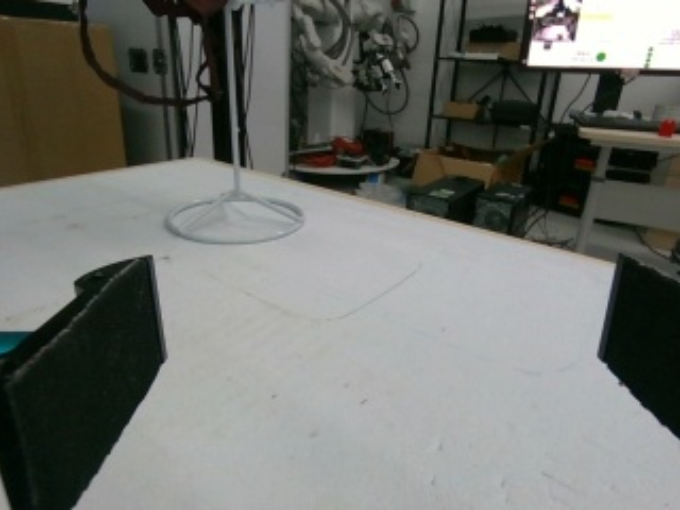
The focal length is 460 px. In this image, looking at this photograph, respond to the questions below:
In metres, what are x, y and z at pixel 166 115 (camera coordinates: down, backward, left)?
(-0.631, -2.073, 0.785)

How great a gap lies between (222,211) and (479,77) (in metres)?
3.026

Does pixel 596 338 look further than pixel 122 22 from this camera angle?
No

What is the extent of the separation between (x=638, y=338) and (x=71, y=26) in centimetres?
204.7

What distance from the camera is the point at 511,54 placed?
9.078 ft

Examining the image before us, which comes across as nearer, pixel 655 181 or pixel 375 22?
pixel 655 181

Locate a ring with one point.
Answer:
(234, 222)

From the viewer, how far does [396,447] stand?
0.670 ft

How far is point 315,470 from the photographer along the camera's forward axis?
190 mm

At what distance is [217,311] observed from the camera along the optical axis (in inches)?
11.91

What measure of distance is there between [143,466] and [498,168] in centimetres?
248.5

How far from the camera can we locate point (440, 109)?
3.276 meters

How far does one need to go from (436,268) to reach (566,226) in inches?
93.23

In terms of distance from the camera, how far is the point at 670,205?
1.598 metres

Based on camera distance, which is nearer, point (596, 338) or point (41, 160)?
point (596, 338)

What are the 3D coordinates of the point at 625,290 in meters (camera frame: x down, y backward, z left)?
(0.006, -0.080, -0.049)

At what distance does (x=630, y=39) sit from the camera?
56.05 inches

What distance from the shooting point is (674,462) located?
0.204m
